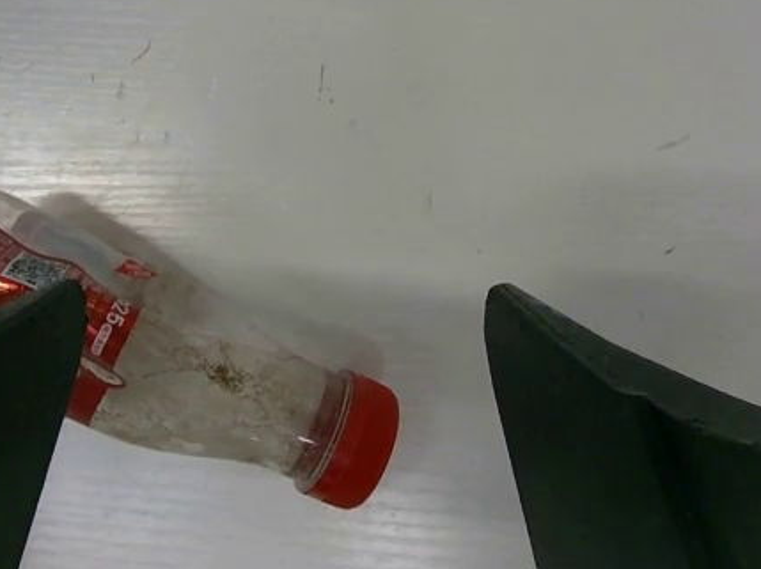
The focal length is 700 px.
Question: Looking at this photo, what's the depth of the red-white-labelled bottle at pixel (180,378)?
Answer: 188 millimeters

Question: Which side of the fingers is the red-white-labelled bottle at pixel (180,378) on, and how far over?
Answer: left by 29 millimeters

